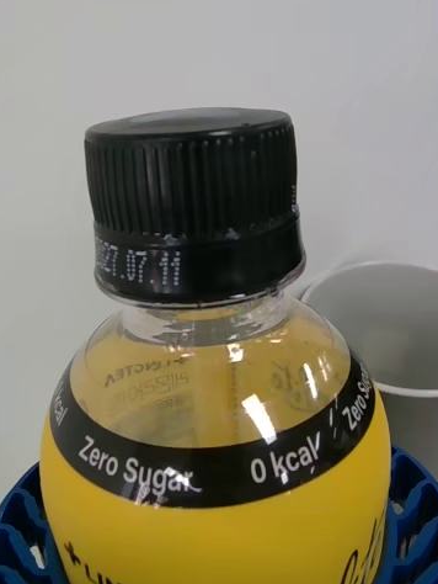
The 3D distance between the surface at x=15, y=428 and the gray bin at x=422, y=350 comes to 44 cm.
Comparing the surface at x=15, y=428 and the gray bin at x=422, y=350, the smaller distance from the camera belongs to the surface at x=15, y=428.
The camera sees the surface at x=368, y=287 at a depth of 56 cm.
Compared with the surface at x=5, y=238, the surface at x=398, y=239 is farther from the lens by 32 cm.
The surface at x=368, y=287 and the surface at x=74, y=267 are 35 cm apart.
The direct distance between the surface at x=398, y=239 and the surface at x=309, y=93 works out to 27 cm.
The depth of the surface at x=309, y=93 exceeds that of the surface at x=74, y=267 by 8 cm.
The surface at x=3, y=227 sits 29 cm from the camera.
